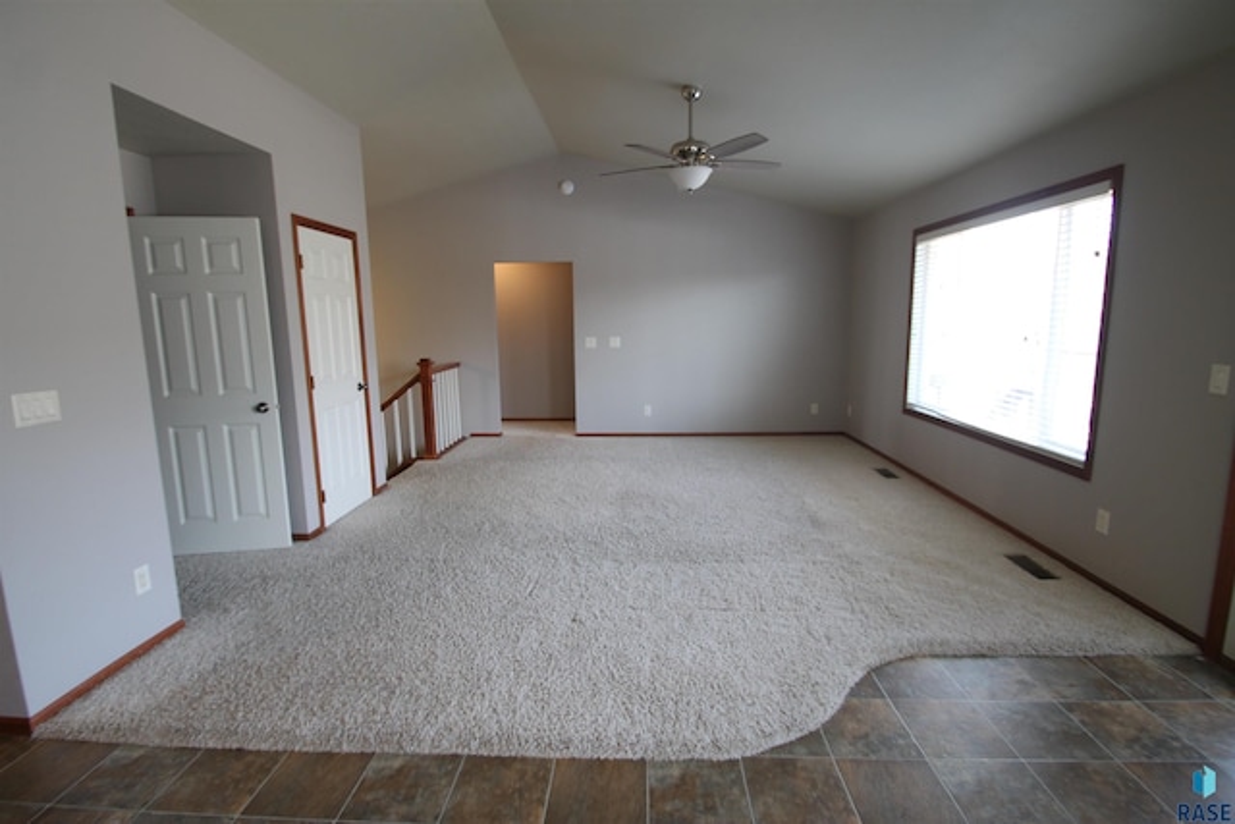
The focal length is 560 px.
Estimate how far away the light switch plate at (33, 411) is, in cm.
199.1
